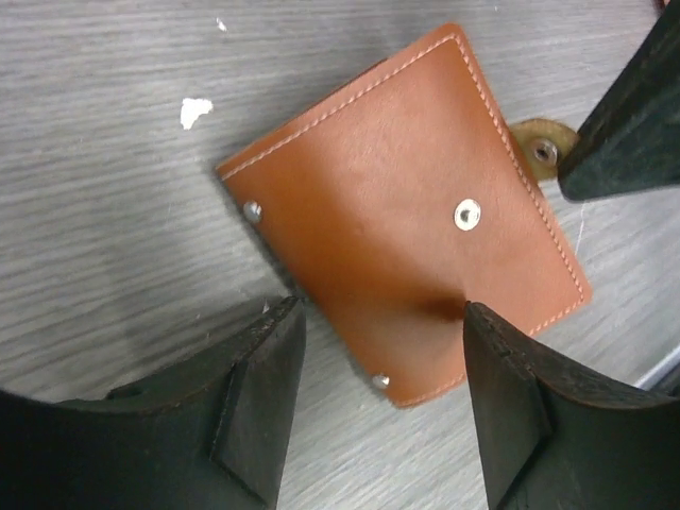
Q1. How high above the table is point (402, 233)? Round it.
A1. About 0.03 m.

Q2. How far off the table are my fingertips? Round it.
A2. About 0.02 m.

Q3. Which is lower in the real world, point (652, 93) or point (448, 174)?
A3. Point (448, 174).

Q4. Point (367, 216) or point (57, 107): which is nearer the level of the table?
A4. Point (57, 107).

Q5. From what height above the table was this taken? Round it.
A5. About 0.14 m.

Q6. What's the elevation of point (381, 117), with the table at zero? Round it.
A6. About 0.03 m.

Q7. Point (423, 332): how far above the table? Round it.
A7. About 0.02 m.

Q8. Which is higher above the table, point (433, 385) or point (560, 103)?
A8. Point (433, 385).

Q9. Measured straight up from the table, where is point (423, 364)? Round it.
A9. About 0.02 m.

